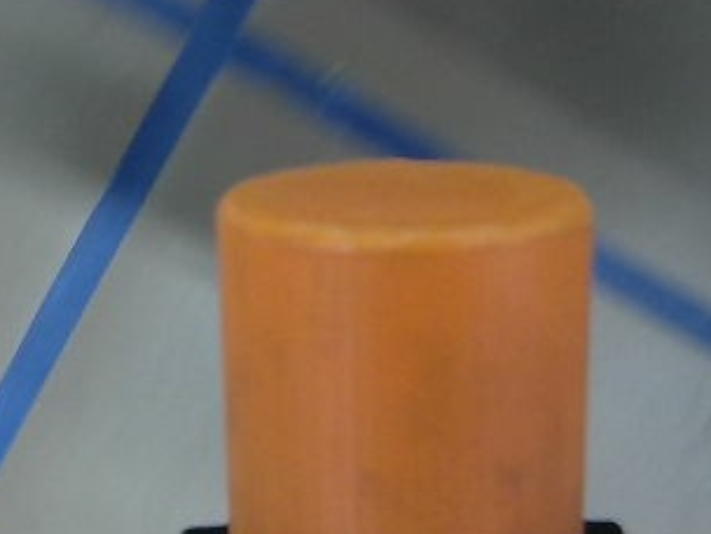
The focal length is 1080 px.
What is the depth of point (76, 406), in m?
0.280
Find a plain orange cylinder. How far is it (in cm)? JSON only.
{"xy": [408, 298], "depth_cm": 12.1}
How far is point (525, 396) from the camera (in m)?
0.127
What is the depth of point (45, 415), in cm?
28.1
